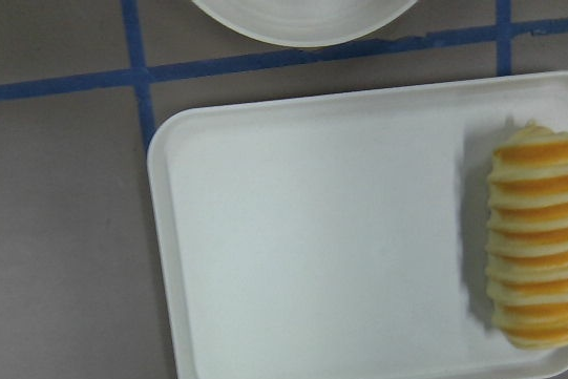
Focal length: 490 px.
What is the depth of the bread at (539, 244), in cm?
33.2
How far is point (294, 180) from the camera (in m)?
0.34
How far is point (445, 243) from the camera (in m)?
0.35
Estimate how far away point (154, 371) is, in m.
0.37
